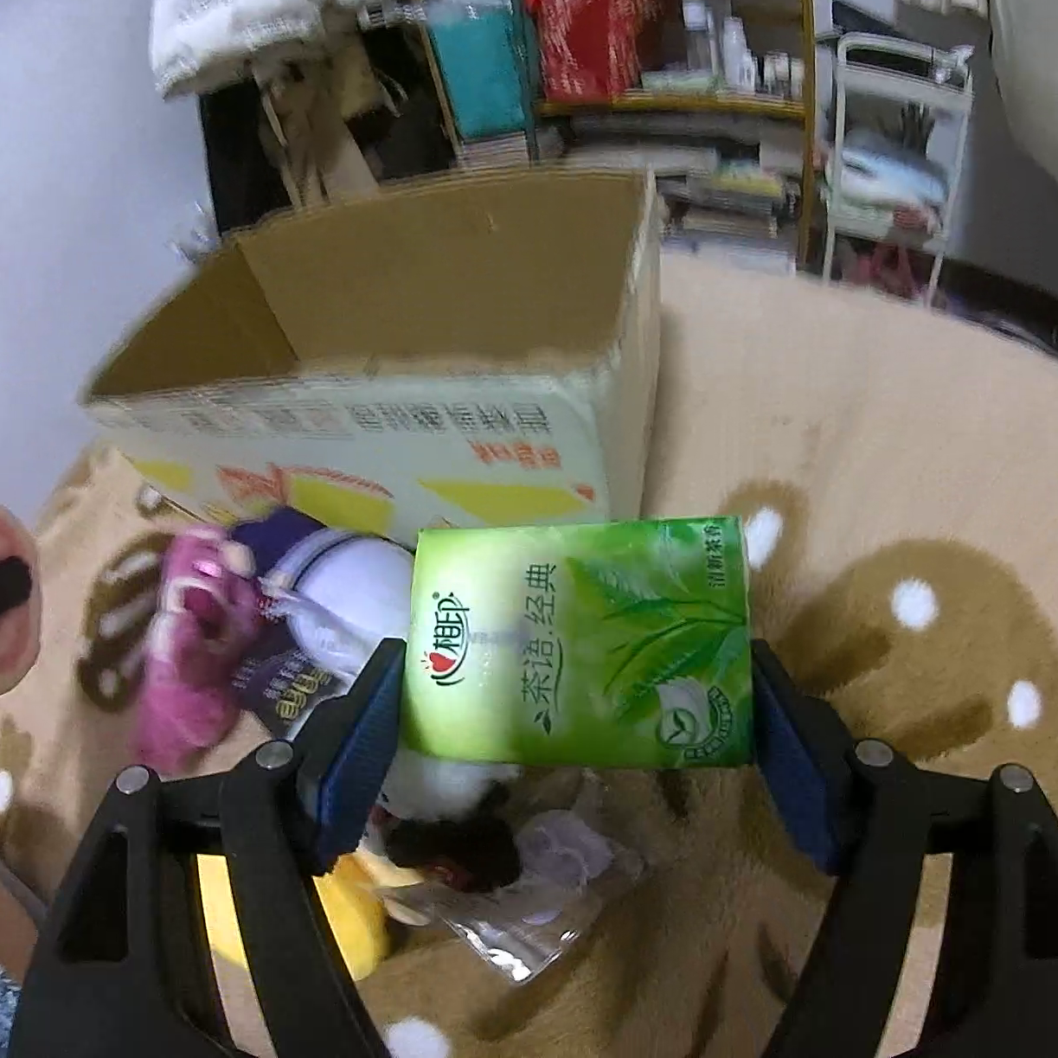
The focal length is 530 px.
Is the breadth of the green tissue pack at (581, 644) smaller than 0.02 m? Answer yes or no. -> No.
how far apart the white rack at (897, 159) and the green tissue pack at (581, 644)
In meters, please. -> About 0.90 m.
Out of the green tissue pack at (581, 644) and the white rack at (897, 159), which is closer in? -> The green tissue pack.
